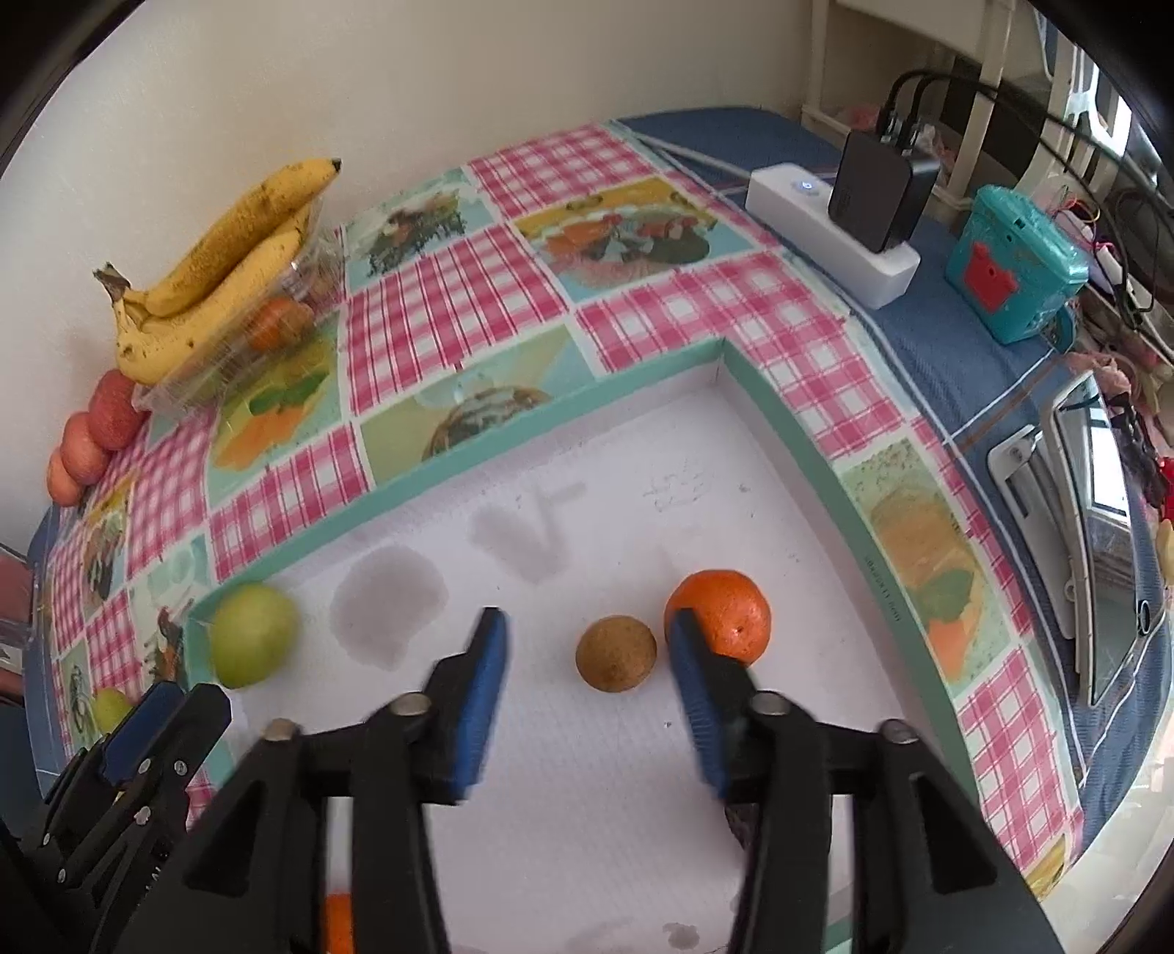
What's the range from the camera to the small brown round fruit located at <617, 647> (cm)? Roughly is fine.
About 13 cm.
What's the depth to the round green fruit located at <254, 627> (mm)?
Around 141 mm.
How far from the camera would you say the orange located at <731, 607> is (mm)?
126 mm from the camera.
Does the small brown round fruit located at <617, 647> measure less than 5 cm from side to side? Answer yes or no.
yes
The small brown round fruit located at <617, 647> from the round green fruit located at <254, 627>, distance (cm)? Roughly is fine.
~14 cm
